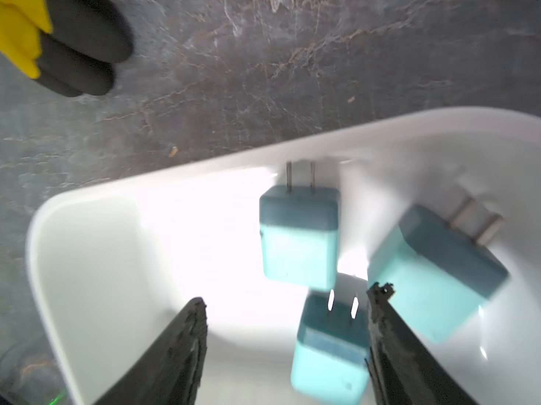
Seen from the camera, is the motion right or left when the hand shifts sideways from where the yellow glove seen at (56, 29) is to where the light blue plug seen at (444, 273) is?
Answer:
Right.
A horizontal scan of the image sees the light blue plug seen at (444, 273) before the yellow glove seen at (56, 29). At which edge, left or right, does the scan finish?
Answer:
Left.
